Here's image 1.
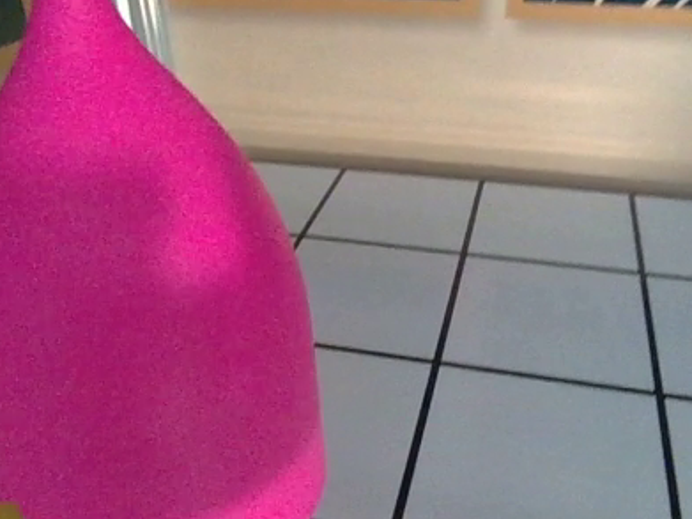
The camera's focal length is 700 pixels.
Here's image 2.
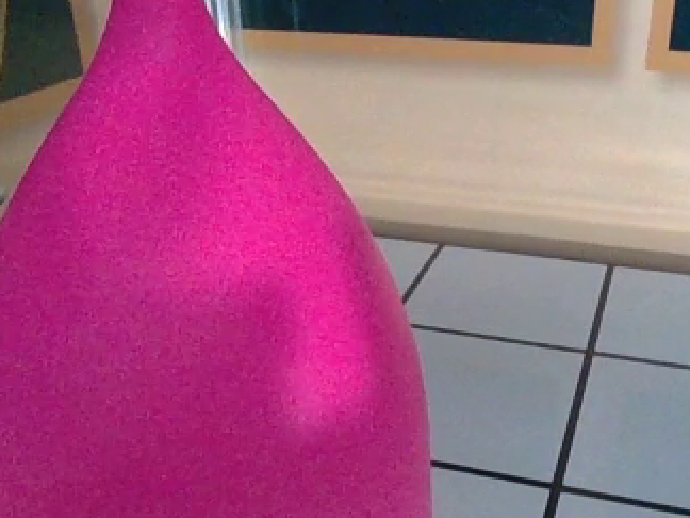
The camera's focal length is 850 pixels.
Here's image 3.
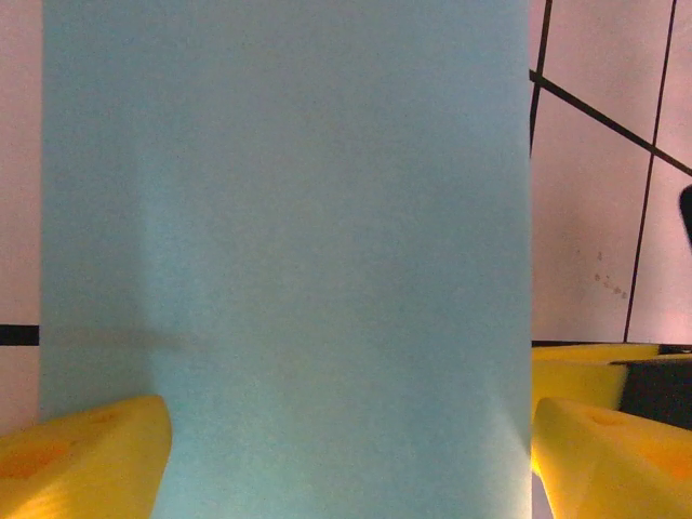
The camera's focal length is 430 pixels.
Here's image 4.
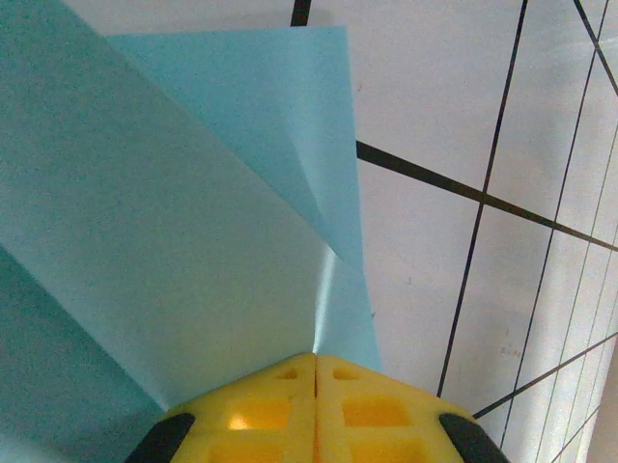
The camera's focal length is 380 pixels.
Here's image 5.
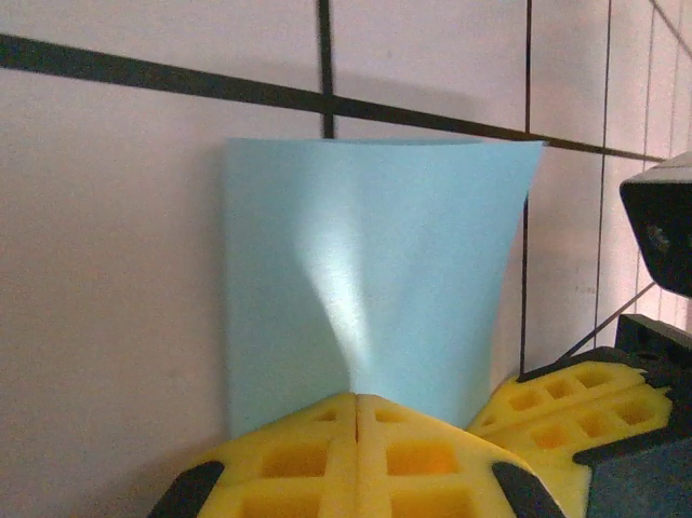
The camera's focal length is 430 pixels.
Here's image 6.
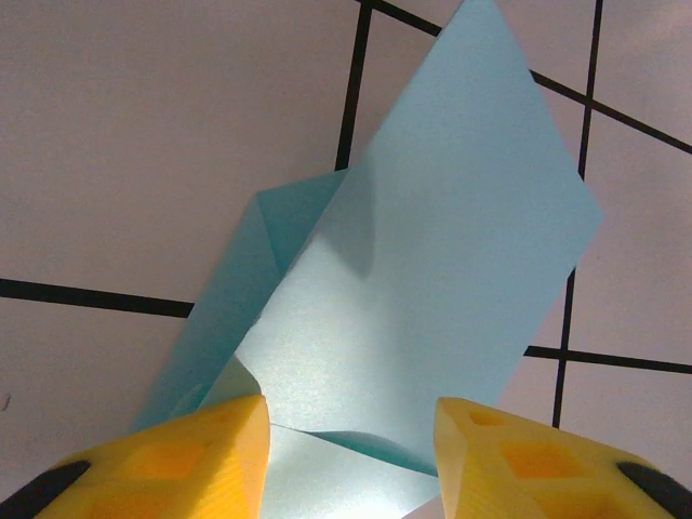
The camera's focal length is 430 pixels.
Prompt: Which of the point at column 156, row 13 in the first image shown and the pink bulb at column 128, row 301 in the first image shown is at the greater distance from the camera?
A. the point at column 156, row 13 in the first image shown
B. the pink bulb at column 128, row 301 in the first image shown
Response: A. the point at column 156, row 13 in the first image shown

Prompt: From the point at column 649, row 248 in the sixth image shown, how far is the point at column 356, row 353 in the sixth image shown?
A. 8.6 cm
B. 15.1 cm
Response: B. 15.1 cm

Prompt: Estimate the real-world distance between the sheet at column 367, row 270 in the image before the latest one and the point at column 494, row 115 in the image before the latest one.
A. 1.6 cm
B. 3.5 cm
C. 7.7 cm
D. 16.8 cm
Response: C. 7.7 cm

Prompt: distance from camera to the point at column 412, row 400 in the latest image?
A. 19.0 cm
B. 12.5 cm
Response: B. 12.5 cm

